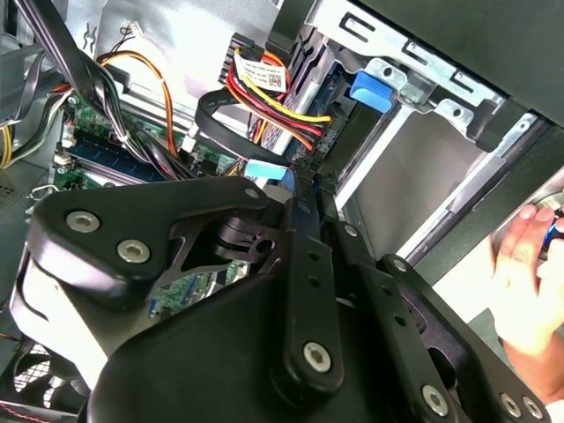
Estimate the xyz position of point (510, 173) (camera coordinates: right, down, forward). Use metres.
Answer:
(0.095, -0.015, 0.144)

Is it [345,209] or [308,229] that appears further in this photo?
[345,209]

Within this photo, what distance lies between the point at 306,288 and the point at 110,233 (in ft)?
0.144

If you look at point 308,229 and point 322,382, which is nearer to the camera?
point 322,382

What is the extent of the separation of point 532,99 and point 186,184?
126 mm

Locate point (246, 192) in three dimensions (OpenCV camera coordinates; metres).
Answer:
(-0.011, -0.005, 0.110)

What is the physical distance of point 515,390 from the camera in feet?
0.268

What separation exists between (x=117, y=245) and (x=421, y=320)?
8.6 centimetres

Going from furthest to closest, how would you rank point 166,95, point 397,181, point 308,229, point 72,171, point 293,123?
point 72,171
point 166,95
point 397,181
point 293,123
point 308,229

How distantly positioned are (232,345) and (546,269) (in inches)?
15.08

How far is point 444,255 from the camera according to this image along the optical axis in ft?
0.558

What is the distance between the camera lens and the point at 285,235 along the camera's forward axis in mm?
101

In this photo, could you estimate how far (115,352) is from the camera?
0.196 ft

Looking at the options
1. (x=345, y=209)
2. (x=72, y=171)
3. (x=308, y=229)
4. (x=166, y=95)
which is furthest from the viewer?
(x=72, y=171)

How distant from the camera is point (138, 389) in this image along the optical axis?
0.174 feet

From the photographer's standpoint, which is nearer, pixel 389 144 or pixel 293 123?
pixel 293 123

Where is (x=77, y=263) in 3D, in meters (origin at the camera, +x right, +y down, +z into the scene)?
(-0.038, 0.010, 0.066)

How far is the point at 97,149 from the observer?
292mm

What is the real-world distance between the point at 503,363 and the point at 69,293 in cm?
10.5

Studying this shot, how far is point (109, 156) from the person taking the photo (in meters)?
0.291

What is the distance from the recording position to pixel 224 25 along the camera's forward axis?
0.867 feet

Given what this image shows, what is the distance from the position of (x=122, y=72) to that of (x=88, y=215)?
25.0 cm

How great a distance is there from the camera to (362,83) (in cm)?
13.7
